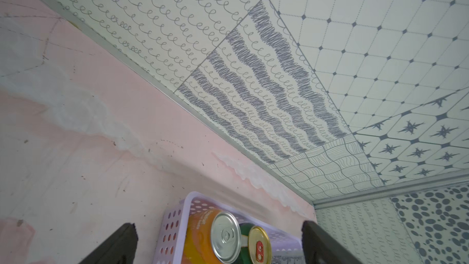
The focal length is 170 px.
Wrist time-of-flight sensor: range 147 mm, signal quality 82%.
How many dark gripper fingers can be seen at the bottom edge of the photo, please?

There are two dark gripper fingers at the bottom edge.

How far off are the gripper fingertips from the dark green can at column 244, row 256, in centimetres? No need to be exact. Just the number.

18

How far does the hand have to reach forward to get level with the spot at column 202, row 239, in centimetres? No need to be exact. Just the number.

7

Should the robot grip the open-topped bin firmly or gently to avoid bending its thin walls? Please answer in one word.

Gently

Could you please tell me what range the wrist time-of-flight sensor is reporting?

The wrist time-of-flight sensor is reporting a range of 147 mm.

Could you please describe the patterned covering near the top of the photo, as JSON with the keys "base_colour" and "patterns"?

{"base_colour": "white", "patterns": ["wavy stripes", "stars", "dots"]}

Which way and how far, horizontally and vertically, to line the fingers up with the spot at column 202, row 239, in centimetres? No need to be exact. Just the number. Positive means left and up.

[+2, -11]

